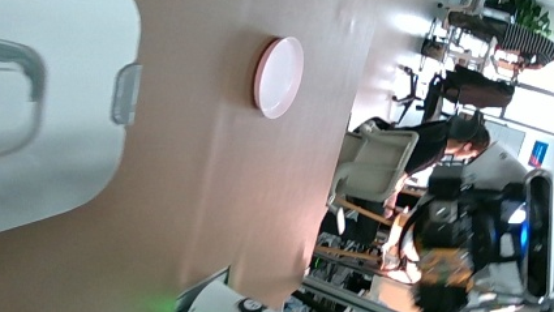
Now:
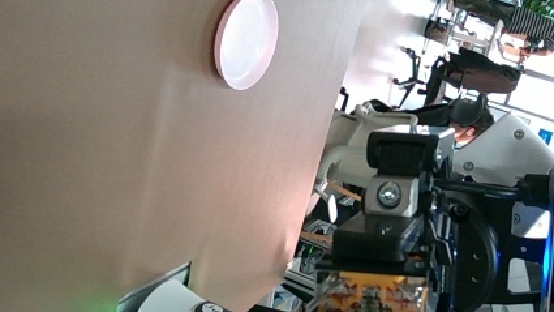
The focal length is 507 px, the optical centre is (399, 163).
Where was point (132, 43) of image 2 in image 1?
[197, 87]
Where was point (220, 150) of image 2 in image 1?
[255, 169]
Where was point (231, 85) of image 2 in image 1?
[266, 114]
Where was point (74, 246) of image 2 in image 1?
[150, 249]
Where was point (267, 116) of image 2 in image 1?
[292, 139]
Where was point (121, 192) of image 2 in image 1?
[184, 206]
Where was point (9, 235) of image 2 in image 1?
[110, 240]
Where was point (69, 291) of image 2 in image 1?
[144, 287]
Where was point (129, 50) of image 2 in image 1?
[195, 92]
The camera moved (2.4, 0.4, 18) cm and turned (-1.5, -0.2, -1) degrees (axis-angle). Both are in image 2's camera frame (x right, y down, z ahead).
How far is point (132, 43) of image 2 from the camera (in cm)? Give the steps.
In image 1: (197, 87)
Lens distortion: small
With the camera's turn undone = (197, 87) rotated by (1.5, 0.2, 1) degrees = (200, 70)
Parallax in x = 200 − 132 = 68 px
Pixels from centre = 200 − 399 = -199 px
Depth = (focal length × move right − pixels from centre × move ahead) ÷ parallax = (507 × 2.4 − (-199) × 18) ÷ 68 = (1216.8 − (-3582)) ÷ 68 = 4798.8 ÷ 68 = 70.6 cm
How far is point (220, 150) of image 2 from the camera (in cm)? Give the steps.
In image 1: (255, 169)
Lens distortion: small
With the camera's turn undone = (255, 169) rotated by (1.5, 0.2, 1) degrees = (257, 153)
Parallax in x = 257 − 220 = 37 px
Pixels from centre = 257 − 399 = -142 px
Depth = (focal length × move right − pixels from centre × move ahead) ÷ parallax = (507 × 2.4 − (-142) × 18) ÷ 37 = (1216.8 − (-2556)) ÷ 37 = 3772.8 ÷ 37 = 102.0 cm
